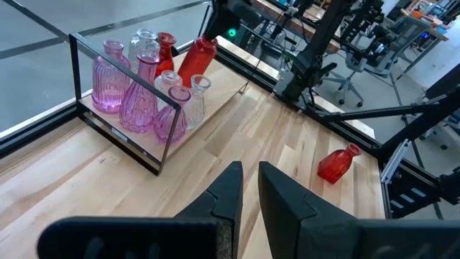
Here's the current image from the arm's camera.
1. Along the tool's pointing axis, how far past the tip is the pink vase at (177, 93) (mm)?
277
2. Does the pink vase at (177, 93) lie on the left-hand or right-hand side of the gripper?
left
